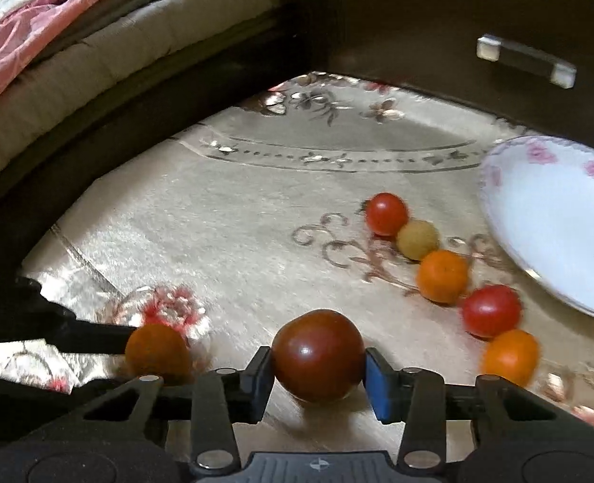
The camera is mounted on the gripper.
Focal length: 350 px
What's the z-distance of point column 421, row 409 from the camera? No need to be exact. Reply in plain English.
The z-distance from the camera to point column 421, row 409 is 7 cm.
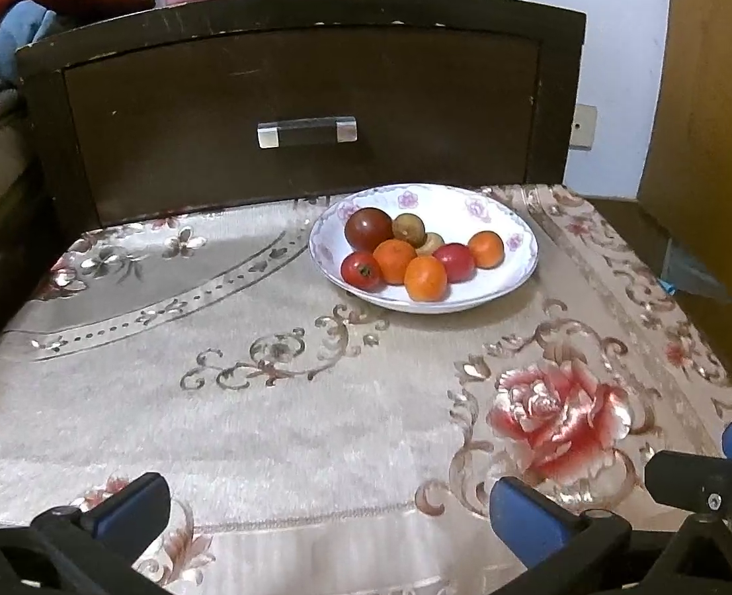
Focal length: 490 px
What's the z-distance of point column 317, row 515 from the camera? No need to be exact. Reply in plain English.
The z-distance from the camera to point column 317, row 515 is 23 cm.
